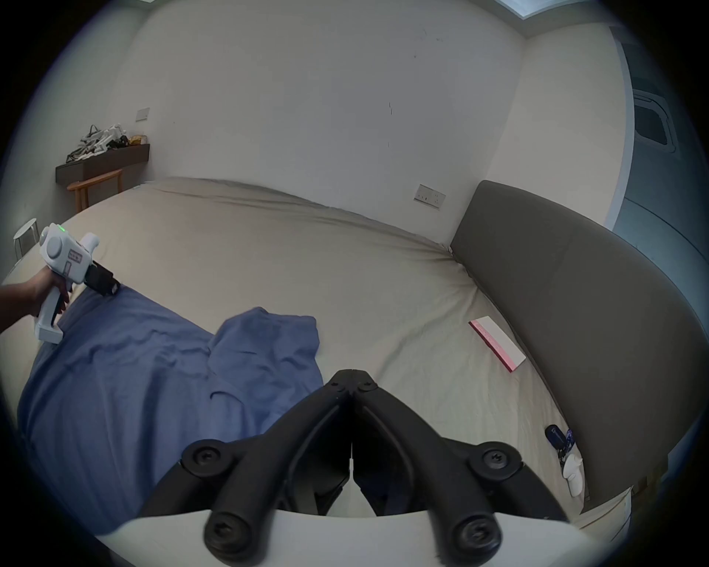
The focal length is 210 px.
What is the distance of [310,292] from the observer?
482mm

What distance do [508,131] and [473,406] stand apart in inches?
56.03

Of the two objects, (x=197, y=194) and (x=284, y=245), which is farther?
(x=197, y=194)

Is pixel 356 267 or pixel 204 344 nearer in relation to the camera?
pixel 204 344

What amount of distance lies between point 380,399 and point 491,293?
0.934m

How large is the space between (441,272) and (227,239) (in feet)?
2.713

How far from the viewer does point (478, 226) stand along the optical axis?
3.209ft

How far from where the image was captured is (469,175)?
1031mm

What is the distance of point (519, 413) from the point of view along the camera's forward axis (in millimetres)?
331

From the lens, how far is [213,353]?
0.266 meters

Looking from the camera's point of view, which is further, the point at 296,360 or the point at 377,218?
the point at 377,218

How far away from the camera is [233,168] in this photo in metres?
0.993

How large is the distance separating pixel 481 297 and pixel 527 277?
22.4cm

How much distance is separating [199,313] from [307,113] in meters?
1.101

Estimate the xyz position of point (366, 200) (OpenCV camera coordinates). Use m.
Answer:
(0.066, -0.477, 1.139)

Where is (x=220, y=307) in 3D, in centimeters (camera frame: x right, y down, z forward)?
(-26.1, 4.6, 35.1)

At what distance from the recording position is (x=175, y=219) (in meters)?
0.545

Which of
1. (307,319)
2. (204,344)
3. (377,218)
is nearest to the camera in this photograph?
(204,344)

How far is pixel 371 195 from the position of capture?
3.681 ft

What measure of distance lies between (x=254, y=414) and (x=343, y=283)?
0.390m

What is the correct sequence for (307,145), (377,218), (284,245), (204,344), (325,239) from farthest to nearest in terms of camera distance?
(377,218)
(307,145)
(325,239)
(284,245)
(204,344)

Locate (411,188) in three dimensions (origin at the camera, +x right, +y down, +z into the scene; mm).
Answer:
(323, -550, 1094)

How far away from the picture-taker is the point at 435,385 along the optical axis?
36.3cm
